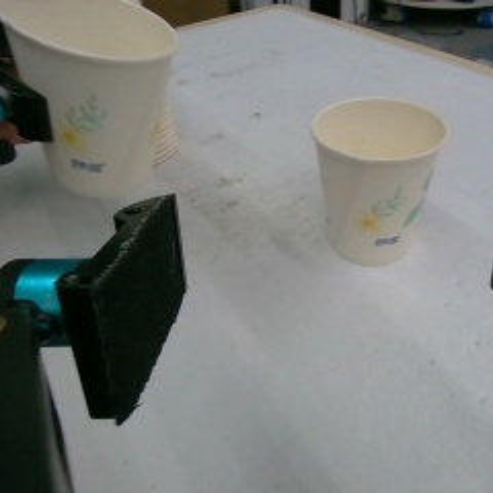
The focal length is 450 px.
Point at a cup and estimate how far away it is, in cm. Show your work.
Position in the image: (378, 134)
Edges: (378, 99), (378, 263)
Size in pixels = 263 - 99 = 164 px
Physical size: about 9.8 cm
Distance from the camera = focal length * physical size / size in pixels = 450 * 9.8 / 164 = 26.9 cm
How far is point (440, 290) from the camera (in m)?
0.257
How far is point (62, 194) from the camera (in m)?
0.345
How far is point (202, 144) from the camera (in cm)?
39.4
